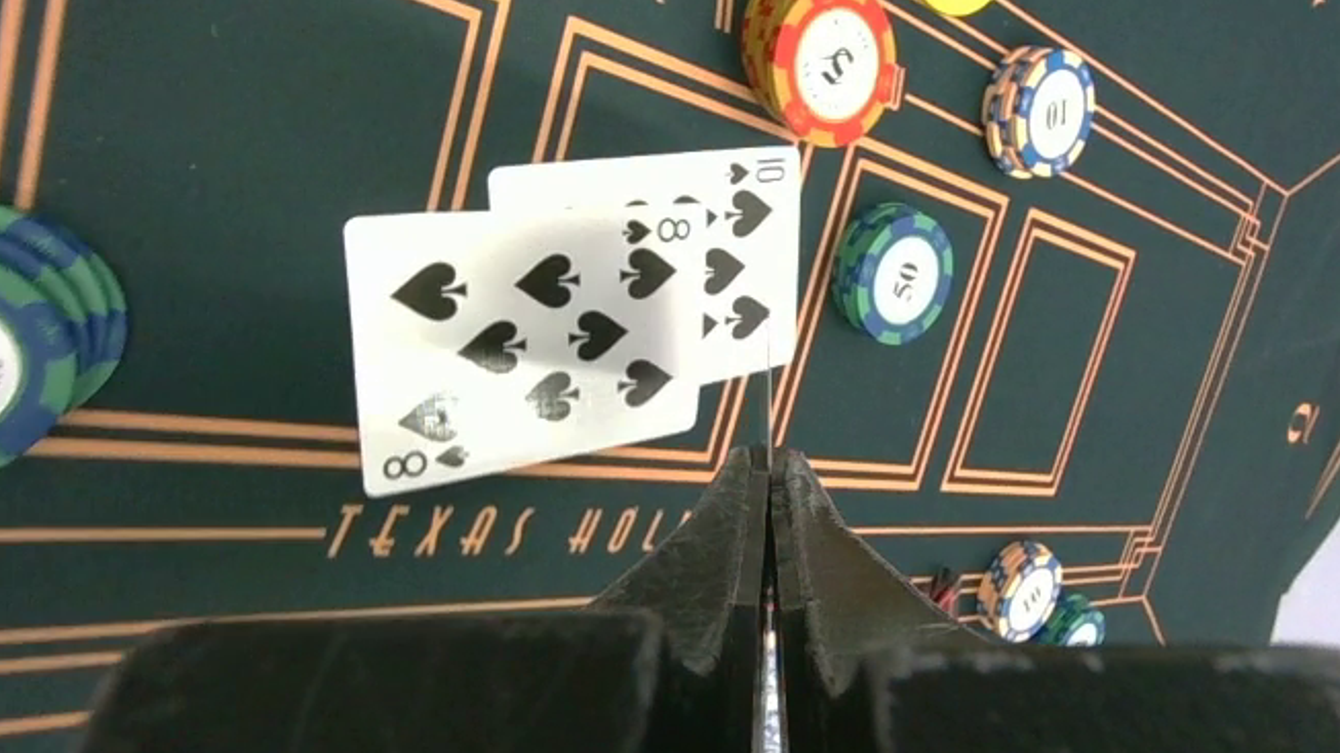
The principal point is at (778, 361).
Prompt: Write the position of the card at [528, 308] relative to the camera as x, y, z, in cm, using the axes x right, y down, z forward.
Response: (-5.8, -1.2, 20.9)

